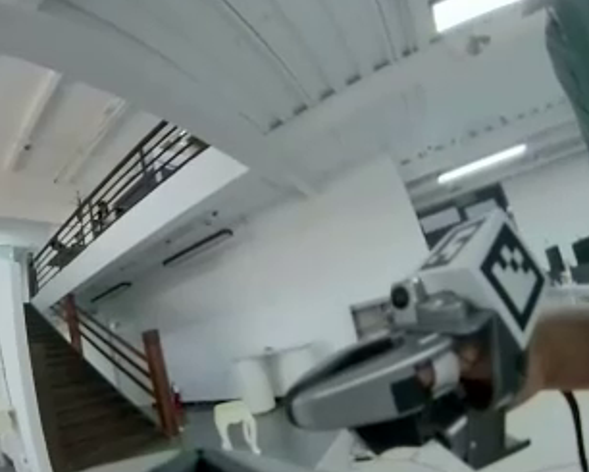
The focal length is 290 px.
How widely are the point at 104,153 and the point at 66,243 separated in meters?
2.544

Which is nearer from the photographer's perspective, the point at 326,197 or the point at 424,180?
the point at 326,197

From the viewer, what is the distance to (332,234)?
380.6 cm

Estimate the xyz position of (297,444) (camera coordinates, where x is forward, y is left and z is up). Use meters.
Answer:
(2.172, -0.143, -1.757)

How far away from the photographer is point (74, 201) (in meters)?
6.230

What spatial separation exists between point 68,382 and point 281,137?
3865 millimetres

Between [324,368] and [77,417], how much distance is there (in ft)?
11.621

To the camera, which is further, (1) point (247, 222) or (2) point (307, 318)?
(1) point (247, 222)

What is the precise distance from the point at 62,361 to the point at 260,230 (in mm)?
3565

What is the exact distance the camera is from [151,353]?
289.0 cm

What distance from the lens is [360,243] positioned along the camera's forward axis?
3.667 metres

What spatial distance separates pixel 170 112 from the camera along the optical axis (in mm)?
1739

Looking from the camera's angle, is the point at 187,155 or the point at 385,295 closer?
the point at 385,295

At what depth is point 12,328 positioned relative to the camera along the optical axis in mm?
1592

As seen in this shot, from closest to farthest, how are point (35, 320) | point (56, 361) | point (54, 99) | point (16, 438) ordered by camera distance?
1. point (16, 438)
2. point (56, 361)
3. point (35, 320)
4. point (54, 99)

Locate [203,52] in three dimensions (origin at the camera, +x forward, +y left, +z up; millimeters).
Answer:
(1699, 478, 1167)

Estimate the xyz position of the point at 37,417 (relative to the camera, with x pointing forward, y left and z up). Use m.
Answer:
(1.399, 2.007, -1.428)

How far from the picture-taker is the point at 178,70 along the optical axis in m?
1.725

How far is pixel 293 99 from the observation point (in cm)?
243.2

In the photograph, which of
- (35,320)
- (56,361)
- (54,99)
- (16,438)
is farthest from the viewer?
(54,99)

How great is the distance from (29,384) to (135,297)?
11.018ft

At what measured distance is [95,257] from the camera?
3552 millimetres

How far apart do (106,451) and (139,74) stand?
3.225 m
